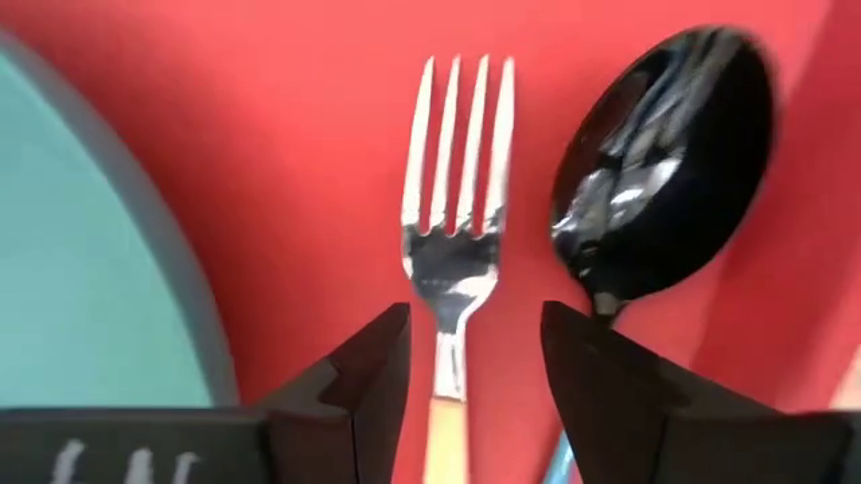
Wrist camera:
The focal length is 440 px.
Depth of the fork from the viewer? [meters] 0.115 meters
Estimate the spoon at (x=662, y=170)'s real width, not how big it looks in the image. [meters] 0.037 meters
